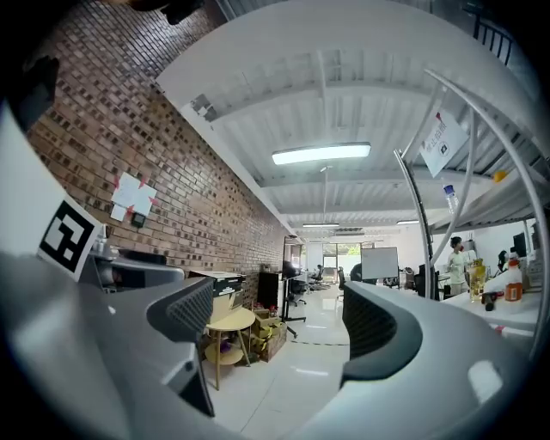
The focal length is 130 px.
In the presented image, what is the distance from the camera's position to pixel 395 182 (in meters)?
1.862

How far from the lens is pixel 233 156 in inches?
68.29

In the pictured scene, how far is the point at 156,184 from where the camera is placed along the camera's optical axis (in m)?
0.788

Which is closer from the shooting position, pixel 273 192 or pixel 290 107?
pixel 290 107

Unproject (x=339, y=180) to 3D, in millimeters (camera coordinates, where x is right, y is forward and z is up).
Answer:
(1129, 2127, 665)

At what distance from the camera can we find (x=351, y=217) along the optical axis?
13.216ft

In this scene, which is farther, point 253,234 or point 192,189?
point 253,234

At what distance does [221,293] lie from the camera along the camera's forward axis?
0.959 m

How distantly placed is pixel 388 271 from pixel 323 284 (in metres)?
2.265

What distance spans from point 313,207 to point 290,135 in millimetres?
2358

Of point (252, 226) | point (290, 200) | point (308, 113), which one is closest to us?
point (308, 113)

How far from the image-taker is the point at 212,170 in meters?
1.373

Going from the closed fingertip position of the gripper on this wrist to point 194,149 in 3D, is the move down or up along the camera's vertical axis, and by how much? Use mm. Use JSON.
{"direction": "up", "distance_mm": 762}

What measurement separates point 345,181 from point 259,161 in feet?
5.180

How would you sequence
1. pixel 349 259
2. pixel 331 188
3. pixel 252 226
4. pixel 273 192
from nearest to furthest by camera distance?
pixel 252 226, pixel 331 188, pixel 273 192, pixel 349 259

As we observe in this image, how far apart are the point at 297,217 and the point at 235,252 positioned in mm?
3139

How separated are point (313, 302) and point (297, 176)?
3.463m

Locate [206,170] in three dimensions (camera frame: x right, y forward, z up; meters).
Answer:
(-0.768, 1.291, 0.529)

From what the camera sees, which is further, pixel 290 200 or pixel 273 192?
pixel 290 200

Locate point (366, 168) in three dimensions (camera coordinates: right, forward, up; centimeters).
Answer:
(160.2, 195.7, 87.9)

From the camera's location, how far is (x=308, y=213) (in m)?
3.639

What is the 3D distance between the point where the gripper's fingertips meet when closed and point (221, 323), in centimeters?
118.1

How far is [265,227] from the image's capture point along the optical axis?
2.807 m

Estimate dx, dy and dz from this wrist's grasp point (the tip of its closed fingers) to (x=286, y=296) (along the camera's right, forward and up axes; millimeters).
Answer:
(198, 2077, -1379)

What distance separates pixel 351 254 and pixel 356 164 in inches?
139.63

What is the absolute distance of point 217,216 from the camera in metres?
1.468

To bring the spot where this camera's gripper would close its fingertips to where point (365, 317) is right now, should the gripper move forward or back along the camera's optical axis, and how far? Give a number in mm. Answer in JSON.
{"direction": "back", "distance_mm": 55}
